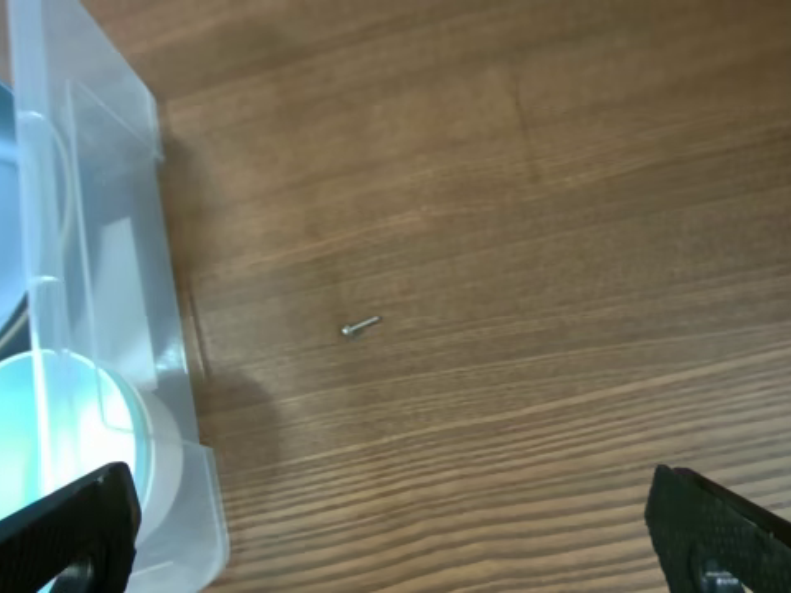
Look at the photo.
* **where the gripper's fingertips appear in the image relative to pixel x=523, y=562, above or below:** above
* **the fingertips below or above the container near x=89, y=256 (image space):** below
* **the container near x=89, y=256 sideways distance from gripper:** left by 0.15 meters
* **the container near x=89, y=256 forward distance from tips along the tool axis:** 0.16 meters
